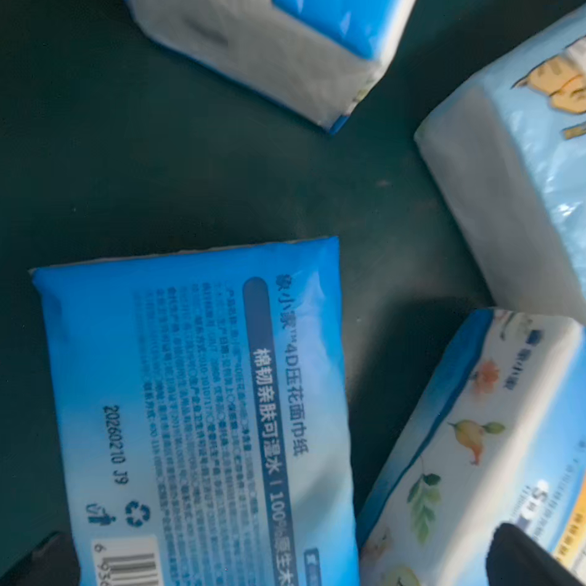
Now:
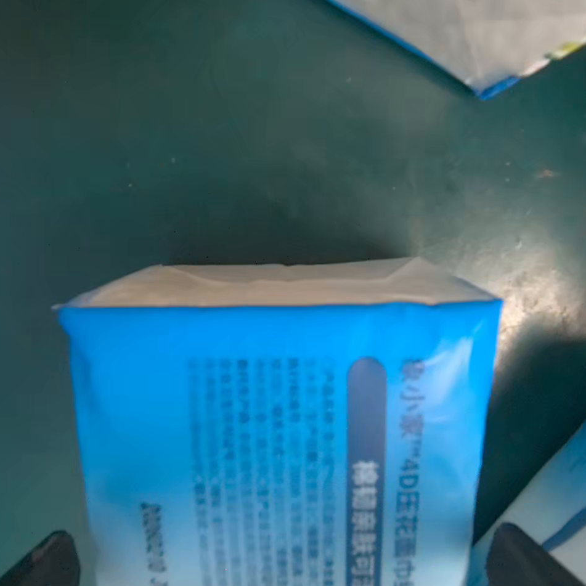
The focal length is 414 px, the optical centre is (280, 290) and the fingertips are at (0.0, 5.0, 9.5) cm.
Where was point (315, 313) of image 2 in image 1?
[223, 250]
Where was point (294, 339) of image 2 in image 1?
[205, 271]
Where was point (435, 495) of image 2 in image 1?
[312, 370]
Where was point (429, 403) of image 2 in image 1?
[297, 303]
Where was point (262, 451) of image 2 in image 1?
[190, 350]
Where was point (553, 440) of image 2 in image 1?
[423, 376]
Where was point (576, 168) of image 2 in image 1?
[401, 178]
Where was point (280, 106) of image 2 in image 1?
[189, 145]
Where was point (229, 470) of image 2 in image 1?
[167, 368]
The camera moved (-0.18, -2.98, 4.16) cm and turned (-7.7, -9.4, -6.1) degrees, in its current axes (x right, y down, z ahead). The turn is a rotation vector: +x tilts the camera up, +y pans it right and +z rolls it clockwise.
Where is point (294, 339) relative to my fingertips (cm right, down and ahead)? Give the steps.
In image 1: (205, 271)
Lens distortion: small
Corrected for the turn = (205, 271) rotated by (7.7, 9.4, 6.1) degrees = (278, 211)
Parallax in y = 211 - 339 = -128 px
Pixels from centre = 211 - 290 = -79 px
Depth = (focal length * move down - pixels from centre * move ahead) / parallax = (414 * (-2.98) - (-79) * 4.16) / (-128) = (-1233.72 - (-328.64)) / (-128) = -905.08 / (-128) = 7.1 cm
Right of the camera = (x - centre x) * depth / focal length = (294 - 280) * 7.1 / 414 = 0.2 cm
Down from the camera = (y - centre y) * depth / focal length = (339 - 290) * 7.1 / 414 = 0.8 cm
Offset = (right, down, depth) - fingertips = (0.2, 0.8, 7.1) - (0.0, 5.0, 9.5) = (0.2, -4.2, -2.4) cm
Would the fingertips close on that exact spot? no
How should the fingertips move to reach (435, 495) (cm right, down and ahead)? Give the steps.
In image 1: (312, 370)
Lens distortion: small
Corrected for the turn = (312, 370) rotated by (7.7, 9.4, 6.1) degrees = (375, 321)
Parallax in y = 321 - 495 = -174 px
Pixels from centre = 321 - 290 = 31 px
Depth = (focal length * move down - pixels from centre * move ahead) / parallax = (414 * (-2.98) - 31 * 4.16) / (-174) = (-1233.72 - 128.96) / (-174) = -1362.68 / (-174) = 7.8 cm
Right of the camera: about 2.9 cm
Down from the camera: about 3.6 cm
Offset = (right, down, depth) - fingertips = (2.9, 3.6, 7.8) - (0.0, 5.0, 9.5) = (2.9, -1.4, -1.7) cm
Would the fingertips close on that exact spot? no
